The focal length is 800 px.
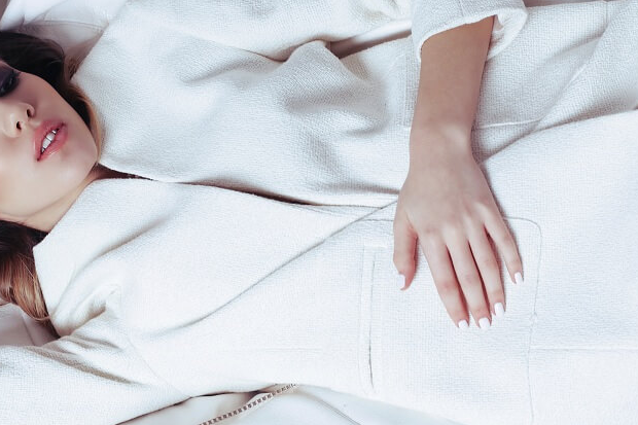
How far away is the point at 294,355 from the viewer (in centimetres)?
102

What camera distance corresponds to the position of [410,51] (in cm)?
116

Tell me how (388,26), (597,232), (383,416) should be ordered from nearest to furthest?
(597,232) → (383,416) → (388,26)

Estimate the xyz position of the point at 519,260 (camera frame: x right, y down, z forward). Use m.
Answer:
(0.23, 0.05, 0.90)

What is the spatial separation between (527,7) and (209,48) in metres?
0.47

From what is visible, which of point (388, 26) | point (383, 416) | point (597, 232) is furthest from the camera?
point (388, 26)

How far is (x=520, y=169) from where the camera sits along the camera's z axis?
0.93 metres

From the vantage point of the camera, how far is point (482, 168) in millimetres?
975

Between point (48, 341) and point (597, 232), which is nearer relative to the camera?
point (597, 232)

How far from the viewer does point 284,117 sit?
110 cm

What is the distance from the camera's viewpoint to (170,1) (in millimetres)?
1234

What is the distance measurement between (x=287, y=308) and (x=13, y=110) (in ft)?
1.62

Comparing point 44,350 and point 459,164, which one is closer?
point 459,164

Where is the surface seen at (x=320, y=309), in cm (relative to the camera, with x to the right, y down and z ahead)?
(0, 12, 99)

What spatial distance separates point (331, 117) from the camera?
3.61 feet

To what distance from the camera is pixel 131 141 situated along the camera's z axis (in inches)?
48.3

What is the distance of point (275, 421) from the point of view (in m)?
1.07

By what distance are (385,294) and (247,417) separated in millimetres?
293

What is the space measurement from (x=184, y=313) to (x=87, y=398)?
18cm

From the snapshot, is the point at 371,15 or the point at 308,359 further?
the point at 371,15

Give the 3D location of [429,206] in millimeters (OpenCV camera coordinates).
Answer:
(129, -7, 932)

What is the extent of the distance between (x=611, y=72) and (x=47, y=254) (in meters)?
0.83

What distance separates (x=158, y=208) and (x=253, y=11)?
0.32 meters
